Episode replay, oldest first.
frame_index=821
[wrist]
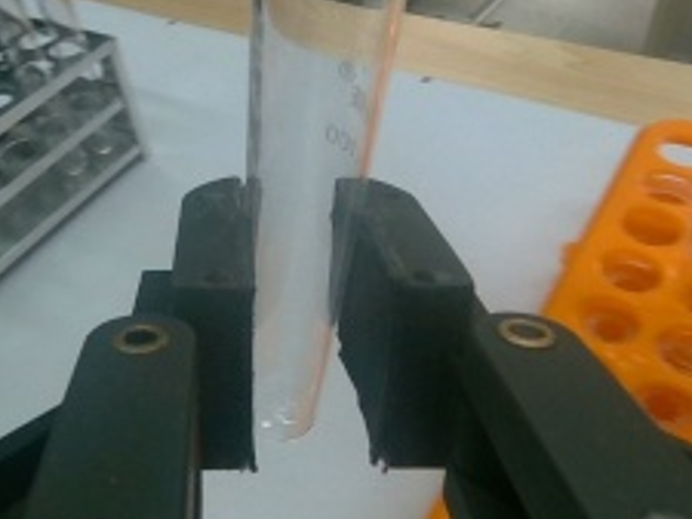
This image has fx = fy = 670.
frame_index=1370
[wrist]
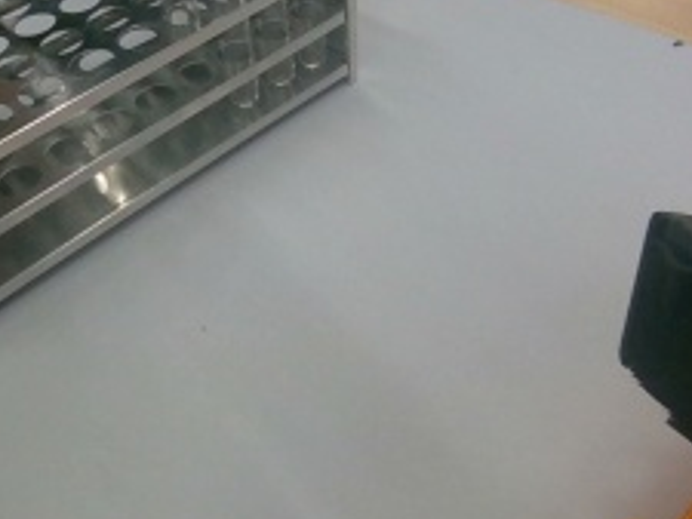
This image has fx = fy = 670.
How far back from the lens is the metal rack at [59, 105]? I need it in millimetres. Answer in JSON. {"result_mm": 233}
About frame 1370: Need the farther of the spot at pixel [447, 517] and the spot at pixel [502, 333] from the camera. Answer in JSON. {"result": "spot at pixel [502, 333]"}
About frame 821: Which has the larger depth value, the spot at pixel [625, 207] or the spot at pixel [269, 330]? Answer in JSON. {"result": "spot at pixel [625, 207]"}
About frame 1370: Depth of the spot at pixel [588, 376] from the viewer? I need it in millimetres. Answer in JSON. {"result_mm": 242}
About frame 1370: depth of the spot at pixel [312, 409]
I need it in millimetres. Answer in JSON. {"result_mm": 233}
